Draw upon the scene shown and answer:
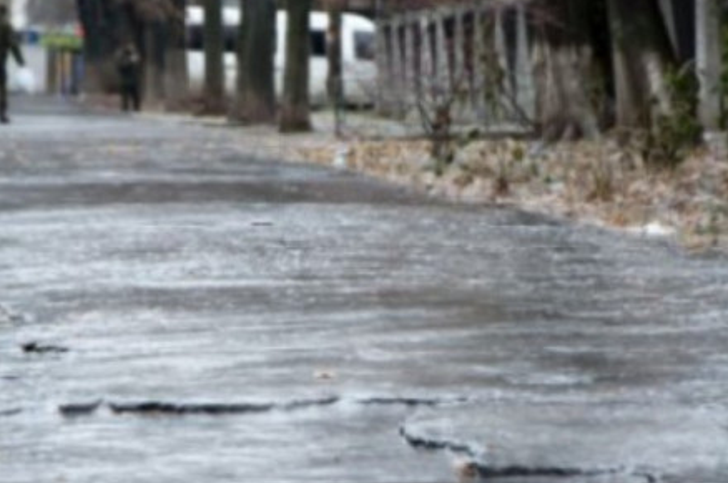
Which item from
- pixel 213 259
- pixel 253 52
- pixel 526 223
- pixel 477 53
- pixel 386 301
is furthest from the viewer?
pixel 253 52

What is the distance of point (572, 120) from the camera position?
28556 mm

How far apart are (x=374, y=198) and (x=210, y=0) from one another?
3603 centimetres

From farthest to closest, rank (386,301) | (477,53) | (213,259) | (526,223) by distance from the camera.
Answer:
(477,53) > (526,223) > (213,259) > (386,301)

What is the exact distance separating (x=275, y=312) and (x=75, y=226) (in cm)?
582

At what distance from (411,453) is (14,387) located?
190 cm

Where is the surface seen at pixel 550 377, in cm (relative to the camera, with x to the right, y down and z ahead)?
(55, 40, 866)

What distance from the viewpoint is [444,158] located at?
23.7m

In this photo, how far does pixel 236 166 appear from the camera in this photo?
25.9 m

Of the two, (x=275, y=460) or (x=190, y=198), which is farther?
(x=190, y=198)

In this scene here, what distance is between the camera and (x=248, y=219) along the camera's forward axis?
56.0 ft

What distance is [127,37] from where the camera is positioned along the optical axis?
76.9 metres

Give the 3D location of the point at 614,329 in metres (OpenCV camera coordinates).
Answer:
(0.86, 0.30, 10.13)

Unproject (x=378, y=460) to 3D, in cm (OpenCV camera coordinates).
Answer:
(3, 53, 704)

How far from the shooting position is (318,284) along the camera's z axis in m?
12.1

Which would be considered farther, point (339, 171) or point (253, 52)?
point (253, 52)

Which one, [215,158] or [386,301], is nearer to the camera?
[386,301]

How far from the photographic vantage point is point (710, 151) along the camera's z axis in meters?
24.7

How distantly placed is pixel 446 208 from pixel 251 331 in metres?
8.47

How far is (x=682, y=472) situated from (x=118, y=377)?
8.21 feet

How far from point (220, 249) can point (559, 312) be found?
3829 millimetres

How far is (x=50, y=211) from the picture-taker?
59.5 ft

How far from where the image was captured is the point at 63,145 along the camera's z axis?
3293cm
